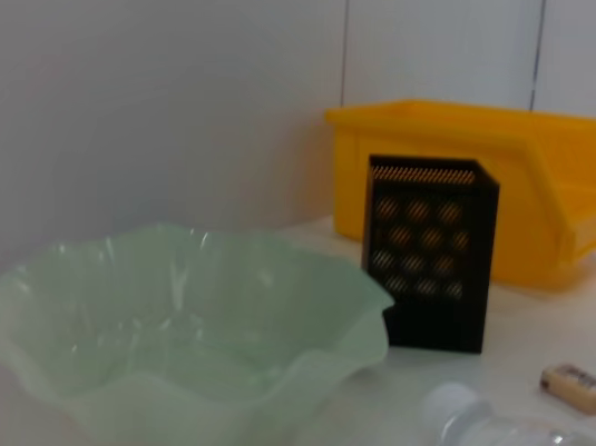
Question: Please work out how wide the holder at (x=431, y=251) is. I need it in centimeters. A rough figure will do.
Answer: 7 cm or so.

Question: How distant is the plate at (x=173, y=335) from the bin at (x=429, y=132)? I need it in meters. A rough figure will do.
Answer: Somewhere around 0.26 m.

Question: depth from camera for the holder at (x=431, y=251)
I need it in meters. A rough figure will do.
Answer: Its depth is about 0.41 m.

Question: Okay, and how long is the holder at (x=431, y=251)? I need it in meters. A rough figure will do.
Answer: 0.13 m.

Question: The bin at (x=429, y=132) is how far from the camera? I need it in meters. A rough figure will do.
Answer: I'd say 0.54 m.

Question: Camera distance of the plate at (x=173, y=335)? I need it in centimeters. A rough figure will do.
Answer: 43 cm.

